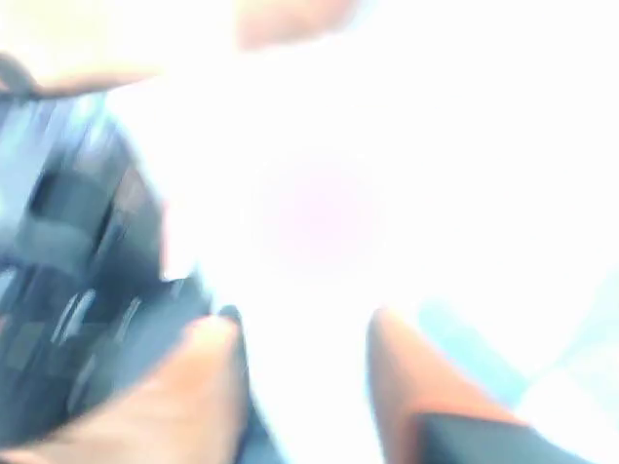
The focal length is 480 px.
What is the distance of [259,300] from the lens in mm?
496

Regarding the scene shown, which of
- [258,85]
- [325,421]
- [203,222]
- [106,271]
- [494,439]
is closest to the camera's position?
[494,439]

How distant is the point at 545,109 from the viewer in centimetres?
47.8

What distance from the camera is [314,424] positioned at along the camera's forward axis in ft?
1.348

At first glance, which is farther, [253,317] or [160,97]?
[160,97]

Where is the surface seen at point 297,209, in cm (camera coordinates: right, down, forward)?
(-1.3, -2.6, 53.7)

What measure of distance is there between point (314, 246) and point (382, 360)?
1.339 ft

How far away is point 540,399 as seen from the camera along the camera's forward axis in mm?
360

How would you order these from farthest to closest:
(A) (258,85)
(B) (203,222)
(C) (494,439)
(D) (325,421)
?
(A) (258,85), (B) (203,222), (D) (325,421), (C) (494,439)

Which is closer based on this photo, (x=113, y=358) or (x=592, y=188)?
(x=592, y=188)

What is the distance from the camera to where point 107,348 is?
0.518m

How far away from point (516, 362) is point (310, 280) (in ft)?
0.648

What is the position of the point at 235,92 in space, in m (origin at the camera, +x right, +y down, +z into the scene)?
(-0.108, -0.203, 0.692)

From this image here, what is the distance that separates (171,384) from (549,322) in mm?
370

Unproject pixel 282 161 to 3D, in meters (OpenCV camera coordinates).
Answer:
(-0.033, -0.087, 0.585)

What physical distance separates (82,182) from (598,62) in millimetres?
521

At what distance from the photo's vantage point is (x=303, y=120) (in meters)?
0.607

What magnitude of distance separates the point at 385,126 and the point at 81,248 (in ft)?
1.121

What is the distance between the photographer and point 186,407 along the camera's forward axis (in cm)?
7.3

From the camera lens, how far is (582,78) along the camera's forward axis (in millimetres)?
478

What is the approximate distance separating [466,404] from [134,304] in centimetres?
48.1

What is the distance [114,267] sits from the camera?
1.551 feet

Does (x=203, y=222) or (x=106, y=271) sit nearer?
(x=106, y=271)
